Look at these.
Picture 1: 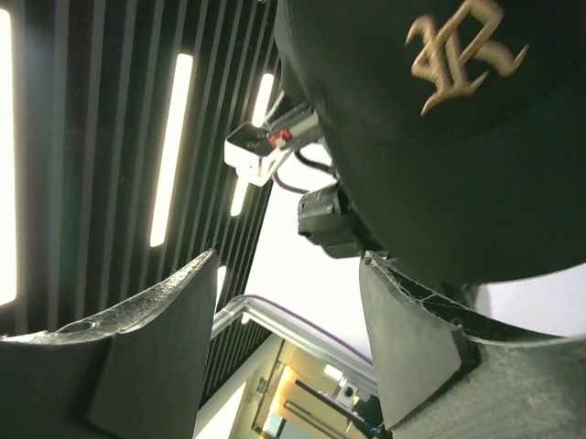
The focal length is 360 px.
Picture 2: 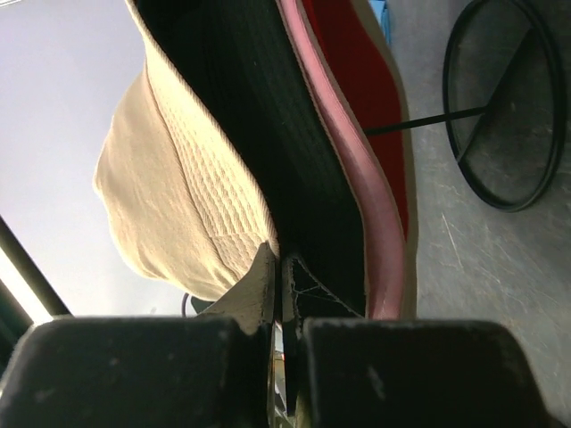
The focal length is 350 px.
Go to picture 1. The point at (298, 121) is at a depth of 0.8 ft.
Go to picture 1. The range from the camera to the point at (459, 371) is 0.2 ft.
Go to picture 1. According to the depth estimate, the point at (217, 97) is 7.5 ft from the camera.
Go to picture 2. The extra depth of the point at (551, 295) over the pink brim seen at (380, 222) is 0.3 ft.
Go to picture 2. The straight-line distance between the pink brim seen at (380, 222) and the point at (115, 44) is 2.5 ft.
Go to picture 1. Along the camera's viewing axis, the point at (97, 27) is 4.7 ft out.
